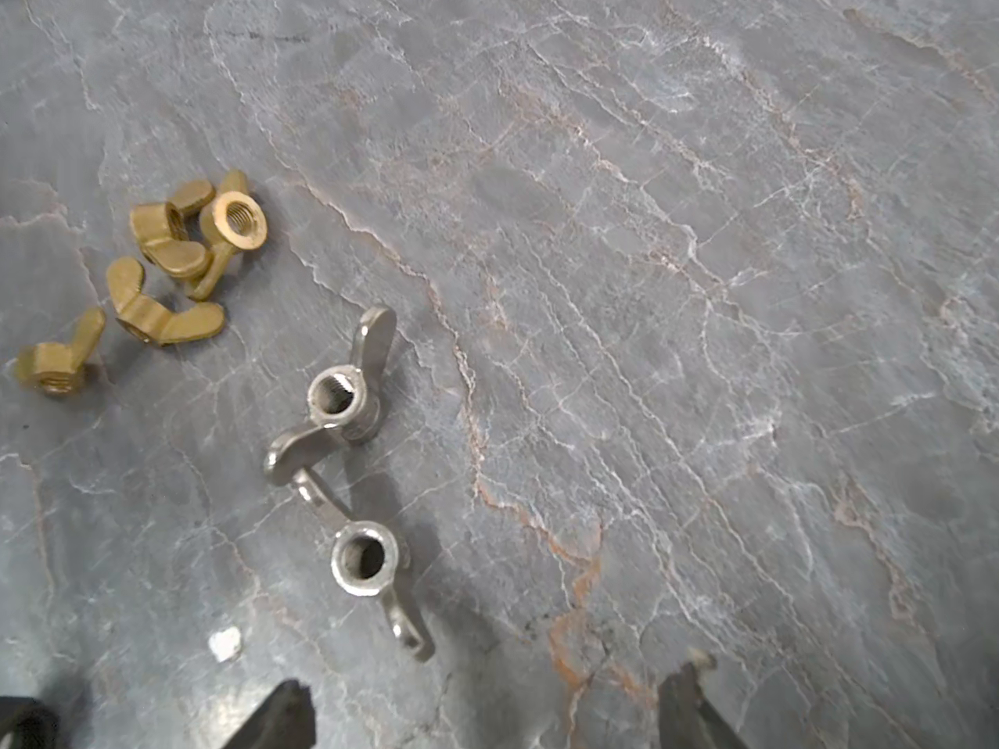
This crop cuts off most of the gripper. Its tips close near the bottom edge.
Prompt: As the gripper's camera sees it, which way, up or down, to aim at the nut seen at [1, 746]? Tell me briefly.
Response: Should be down.

Prompt: Which way is the nut seen at [1, 746] from the fingertips, left or right, and how far? Tell me briefly.
Response: 4.6in to the left, approximately.

Prompt: fingertips to the nut seen at [1, 746], forward component along the gripper's pointing direction only? Tell me briefly.
Response: Still 0.8in.

